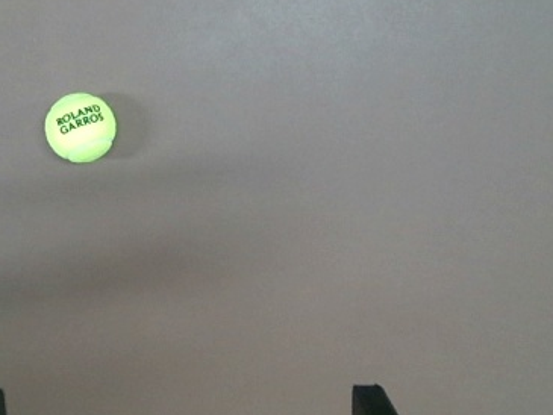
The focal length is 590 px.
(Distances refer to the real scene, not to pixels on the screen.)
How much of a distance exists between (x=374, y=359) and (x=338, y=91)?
0.30 metres

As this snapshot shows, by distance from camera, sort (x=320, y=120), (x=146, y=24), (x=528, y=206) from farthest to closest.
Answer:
1. (x=528, y=206)
2. (x=320, y=120)
3. (x=146, y=24)

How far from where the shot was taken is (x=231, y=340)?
2.154 feet

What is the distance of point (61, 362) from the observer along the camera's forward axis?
0.64m

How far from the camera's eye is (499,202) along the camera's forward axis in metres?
0.65

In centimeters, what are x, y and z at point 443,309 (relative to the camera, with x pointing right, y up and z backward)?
(18.3, -11.2, -67.3)

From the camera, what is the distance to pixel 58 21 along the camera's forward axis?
564 millimetres

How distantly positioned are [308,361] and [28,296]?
319 millimetres

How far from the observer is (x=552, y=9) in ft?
2.01

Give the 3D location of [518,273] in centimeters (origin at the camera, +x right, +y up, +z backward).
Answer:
(26.4, -7.1, -67.3)

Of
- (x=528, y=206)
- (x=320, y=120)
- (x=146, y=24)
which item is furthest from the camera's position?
(x=528, y=206)

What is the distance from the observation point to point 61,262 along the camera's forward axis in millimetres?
618

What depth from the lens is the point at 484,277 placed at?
670 mm

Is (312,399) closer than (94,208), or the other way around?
(94,208)

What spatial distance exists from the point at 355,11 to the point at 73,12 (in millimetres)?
284

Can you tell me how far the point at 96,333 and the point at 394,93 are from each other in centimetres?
41.3

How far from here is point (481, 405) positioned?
0.70 metres

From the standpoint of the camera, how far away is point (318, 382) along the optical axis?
26.68 inches

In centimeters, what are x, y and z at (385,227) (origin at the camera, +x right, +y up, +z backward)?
(11.6, -2.1, -64.6)

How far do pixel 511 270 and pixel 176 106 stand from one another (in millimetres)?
405

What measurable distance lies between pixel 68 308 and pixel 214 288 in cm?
16.1

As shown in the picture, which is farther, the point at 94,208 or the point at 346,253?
the point at 346,253
